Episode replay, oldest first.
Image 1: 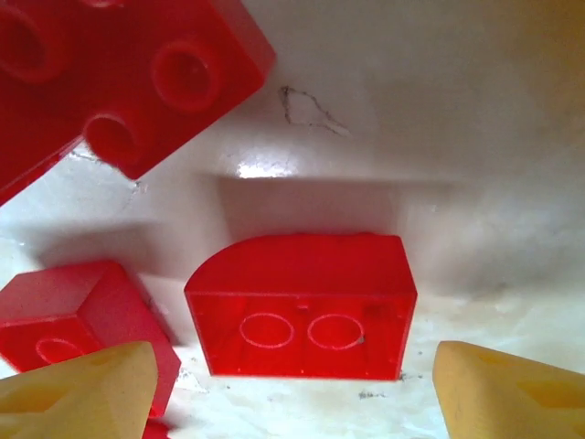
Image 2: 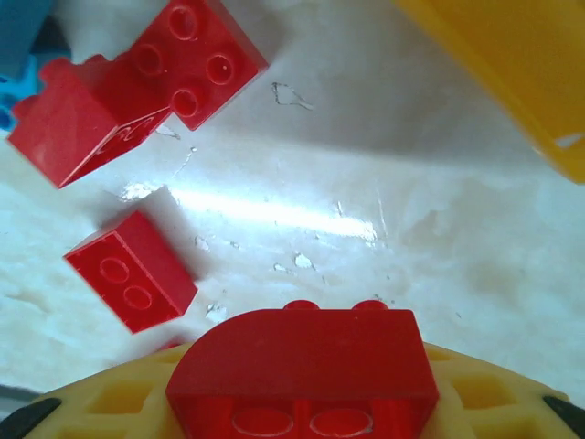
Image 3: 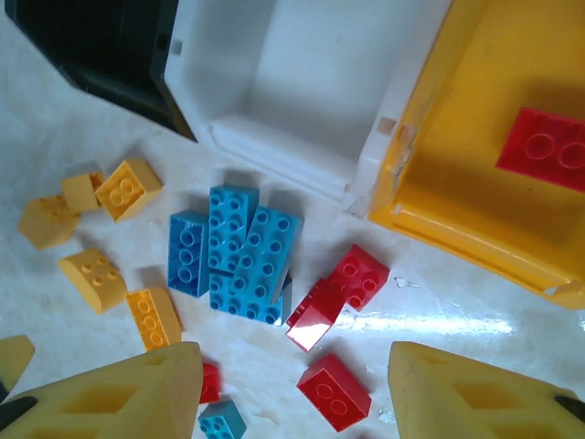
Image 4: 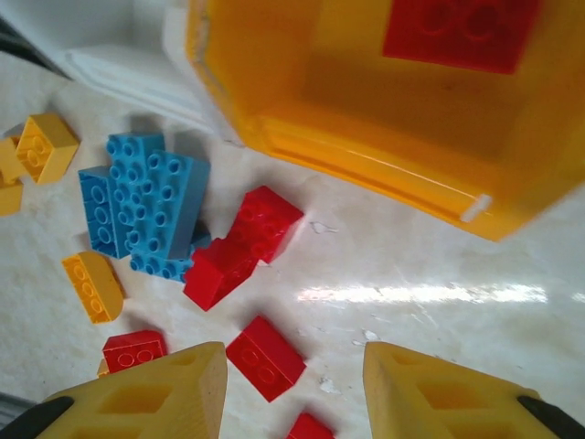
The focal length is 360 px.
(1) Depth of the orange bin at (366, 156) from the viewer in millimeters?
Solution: 138 millimetres
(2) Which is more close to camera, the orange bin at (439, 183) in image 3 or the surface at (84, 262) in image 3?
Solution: The orange bin at (439, 183) in image 3
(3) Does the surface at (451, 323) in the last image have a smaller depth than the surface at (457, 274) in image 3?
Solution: Yes
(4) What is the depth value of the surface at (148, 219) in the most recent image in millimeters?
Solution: 219 millimetres
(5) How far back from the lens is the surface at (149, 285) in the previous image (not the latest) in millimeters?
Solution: 339 millimetres
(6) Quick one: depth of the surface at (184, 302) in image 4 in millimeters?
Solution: 286 millimetres
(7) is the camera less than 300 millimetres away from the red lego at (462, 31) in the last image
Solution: Yes
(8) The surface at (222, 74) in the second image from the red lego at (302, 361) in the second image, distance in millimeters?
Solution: 88 millimetres
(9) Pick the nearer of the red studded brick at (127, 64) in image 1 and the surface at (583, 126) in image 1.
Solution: The red studded brick at (127, 64) in image 1
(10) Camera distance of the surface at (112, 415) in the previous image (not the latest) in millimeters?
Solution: 59 millimetres
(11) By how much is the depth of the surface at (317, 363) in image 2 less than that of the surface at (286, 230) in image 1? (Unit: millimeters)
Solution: 30 millimetres
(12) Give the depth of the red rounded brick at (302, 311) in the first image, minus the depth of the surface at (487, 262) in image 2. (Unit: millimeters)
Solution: -75 millimetres
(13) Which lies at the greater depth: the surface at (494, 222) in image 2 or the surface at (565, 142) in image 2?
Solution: The surface at (494, 222) in image 2
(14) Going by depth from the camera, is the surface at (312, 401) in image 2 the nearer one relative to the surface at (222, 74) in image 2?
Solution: Yes
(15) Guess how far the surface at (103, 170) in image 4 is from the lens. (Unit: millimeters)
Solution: 257 millimetres
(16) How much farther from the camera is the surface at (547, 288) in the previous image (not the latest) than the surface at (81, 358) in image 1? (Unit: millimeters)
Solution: 108 millimetres
